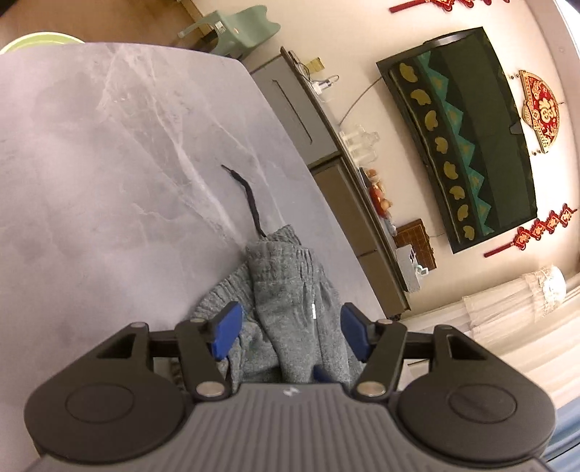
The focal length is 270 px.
Tell me if the desk located at 91,163 is beyond 10 cm from the camera. True or false?
=> True
What's the distance from my viewpoint to point 253,464?
=> Point 253,464 appears at a camera distance of 4.0 cm.
distance from camera to point 335,230?
=> From the viewpoint of this photo, point 335,230 is 54.1 cm away.
What distance separates point 296,28 from the camera?
=> From where the picture was taken, point 296,28 is about 123.9 cm away.
how about point 407,142, is it farther than 90 cm from the camera
True or false?
=> True
How far apart are the desk located at 91,163 and point 296,28 in real space, point to point?
=> The segment joining the desk located at 91,163 and point 296,28 has a length of 168.7 cm.
